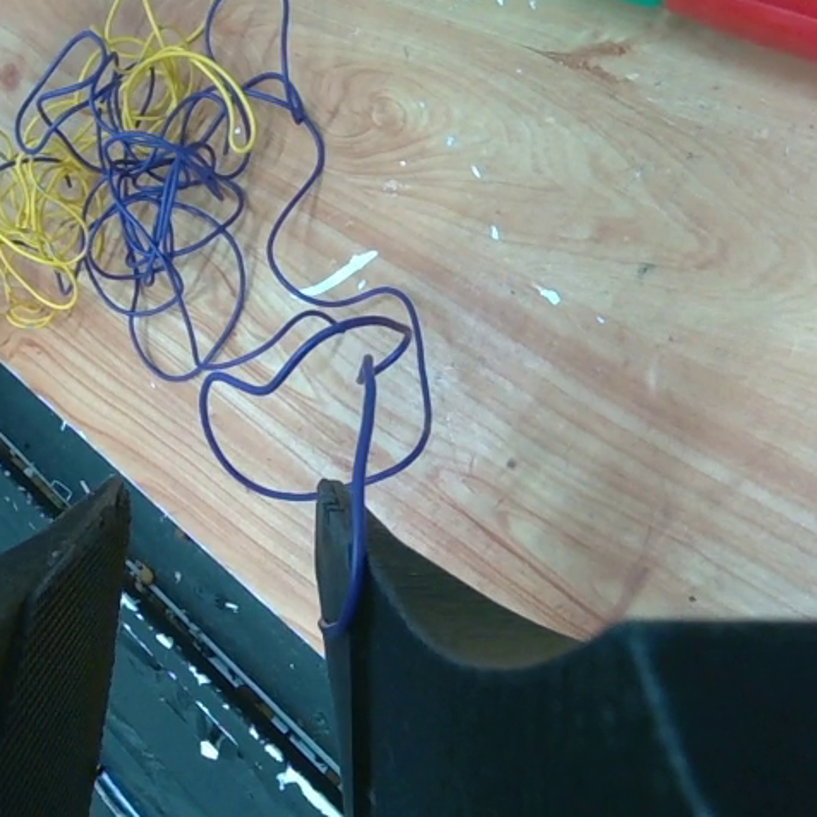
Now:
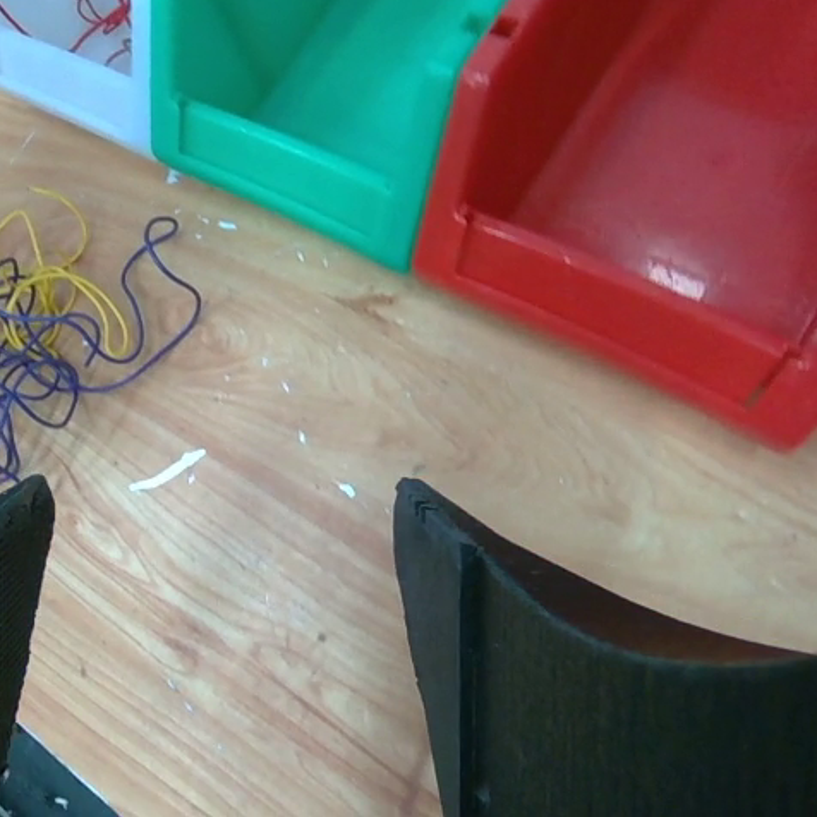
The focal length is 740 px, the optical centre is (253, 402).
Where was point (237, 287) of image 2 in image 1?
[416, 48]
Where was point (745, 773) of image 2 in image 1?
on the gripper
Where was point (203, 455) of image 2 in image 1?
[374, 257]
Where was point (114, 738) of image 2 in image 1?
[281, 554]
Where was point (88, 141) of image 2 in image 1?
out of view
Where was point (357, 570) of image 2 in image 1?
[558, 390]
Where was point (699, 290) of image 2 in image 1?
out of view
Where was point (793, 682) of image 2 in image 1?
on the gripper
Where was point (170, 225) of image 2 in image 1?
out of view
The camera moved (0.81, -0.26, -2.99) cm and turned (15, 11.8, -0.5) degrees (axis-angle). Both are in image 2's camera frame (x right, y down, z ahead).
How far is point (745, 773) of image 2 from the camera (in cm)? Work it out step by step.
Same point in image 1: it moves with the camera, so can't triangulate
Estimated depth: about 4.9 cm
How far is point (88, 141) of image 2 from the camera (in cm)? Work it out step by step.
Same point in image 1: out of view, so can't triangulate
Estimated depth: about 35.6 cm
